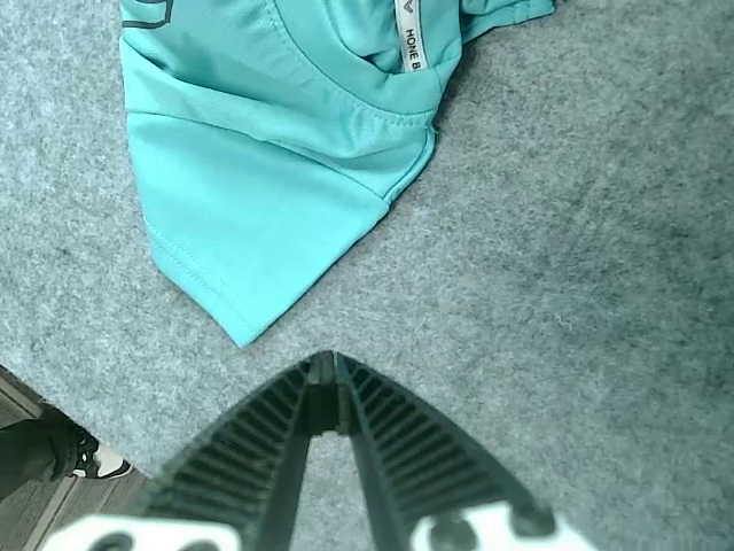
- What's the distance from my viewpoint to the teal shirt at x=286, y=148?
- approximately 24.9 centimetres
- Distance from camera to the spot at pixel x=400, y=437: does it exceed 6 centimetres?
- yes
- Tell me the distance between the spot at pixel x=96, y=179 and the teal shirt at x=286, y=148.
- approximately 11.2 centimetres
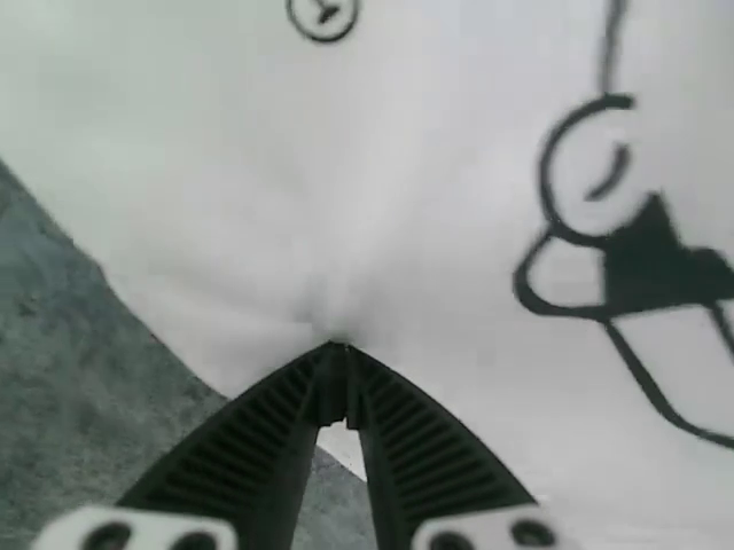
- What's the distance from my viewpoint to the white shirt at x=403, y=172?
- approximately 10.7 centimetres
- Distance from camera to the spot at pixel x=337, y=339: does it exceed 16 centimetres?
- no
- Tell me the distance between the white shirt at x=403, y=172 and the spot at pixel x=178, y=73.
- approximately 4.7 centimetres
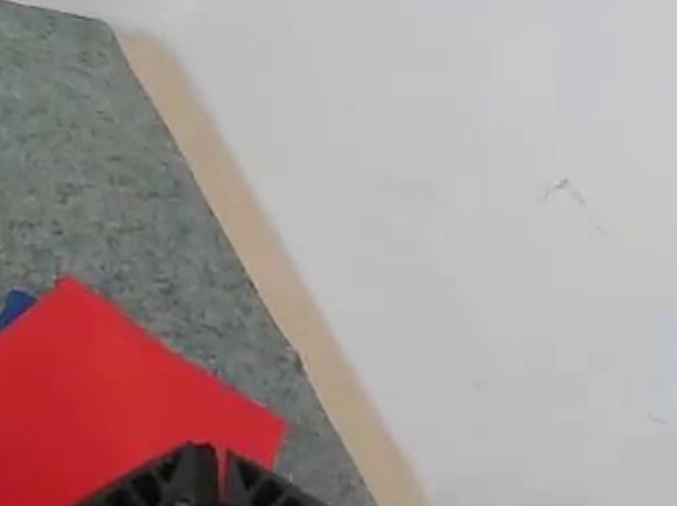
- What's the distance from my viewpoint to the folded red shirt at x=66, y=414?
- approximately 38.8 centimetres
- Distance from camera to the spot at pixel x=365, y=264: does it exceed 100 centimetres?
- no
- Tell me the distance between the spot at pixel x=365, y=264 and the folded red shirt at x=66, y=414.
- approximately 28.2 centimetres
